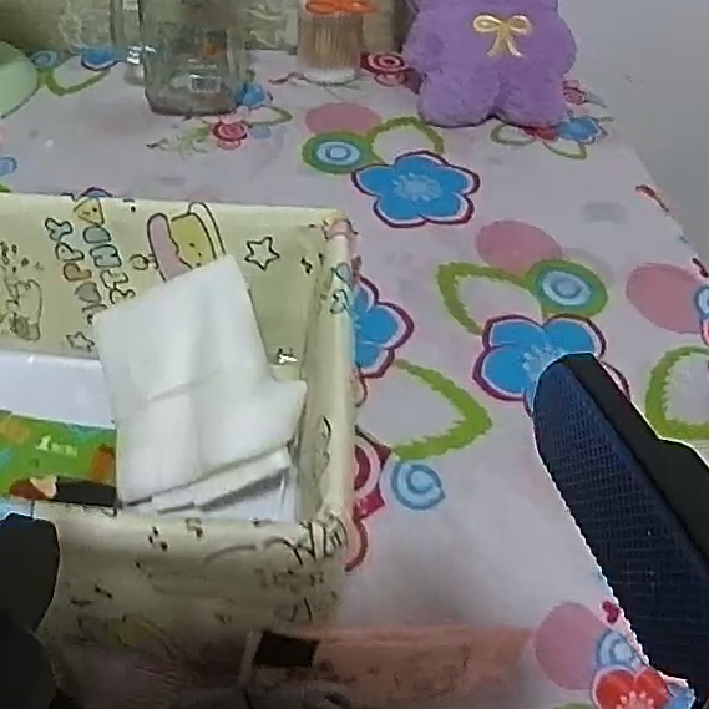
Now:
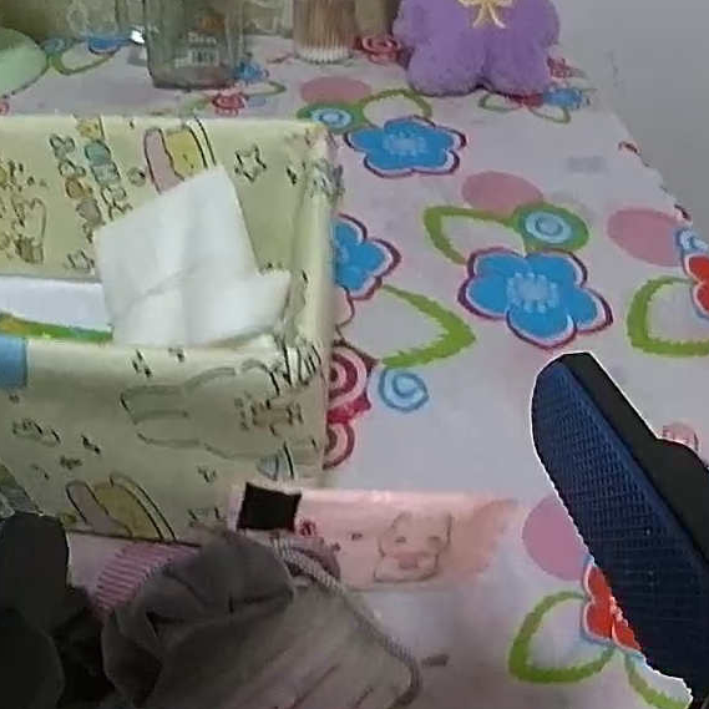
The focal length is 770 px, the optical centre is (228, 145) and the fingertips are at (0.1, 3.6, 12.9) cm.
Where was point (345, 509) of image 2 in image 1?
[363, 649]
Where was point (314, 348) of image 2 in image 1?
[338, 522]
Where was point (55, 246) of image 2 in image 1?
[53, 325]
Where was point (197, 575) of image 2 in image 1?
out of view
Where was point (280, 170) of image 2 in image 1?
[295, 259]
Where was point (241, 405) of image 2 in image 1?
[261, 572]
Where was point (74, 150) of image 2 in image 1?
[71, 233]
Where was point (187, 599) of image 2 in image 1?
out of view
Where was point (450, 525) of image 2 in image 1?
[466, 655]
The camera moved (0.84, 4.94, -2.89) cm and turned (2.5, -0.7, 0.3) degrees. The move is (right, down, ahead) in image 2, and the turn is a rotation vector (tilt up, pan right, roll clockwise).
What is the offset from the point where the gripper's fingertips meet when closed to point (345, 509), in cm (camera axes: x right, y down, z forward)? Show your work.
In image 1: (363, 649)
Lens distortion: too large to triangulate
Estimated depth ≈ 21.2 cm
Right of the camera ≈ 3.6 cm
Down from the camera ≈ 11.0 cm
Offset = (right, down, depth) - fingertips = (3.6, 11.0, 21.2) - (0.1, 3.6, 12.9) = (3.5, 7.4, 8.3) cm
Between the fingers? no
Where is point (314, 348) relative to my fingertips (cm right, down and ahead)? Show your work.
In image 1: (338, 522)
Lens distortion: too large to triangulate
Estimated depth ≈ 20.5 cm
Right of the camera ≈ 2.4 cm
Down from the camera ≈ 5.6 cm
Offset = (right, down, depth) - fingertips = (2.4, 5.6, 20.5) - (0.1, 3.6, 12.9) = (2.3, 2.0, 7.6) cm
Between the fingers? no
